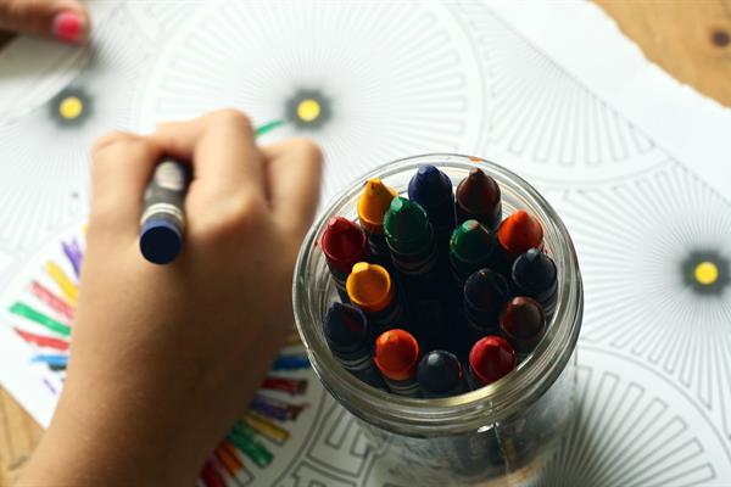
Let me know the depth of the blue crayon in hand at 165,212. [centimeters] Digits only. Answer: 40.4
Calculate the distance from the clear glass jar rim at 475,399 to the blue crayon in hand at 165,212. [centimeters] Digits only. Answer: 13.0
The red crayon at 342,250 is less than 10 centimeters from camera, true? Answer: no
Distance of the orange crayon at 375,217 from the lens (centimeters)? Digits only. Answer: 33.5
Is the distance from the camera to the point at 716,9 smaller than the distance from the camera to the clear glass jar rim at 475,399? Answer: no
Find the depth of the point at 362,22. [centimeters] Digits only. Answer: 47.7
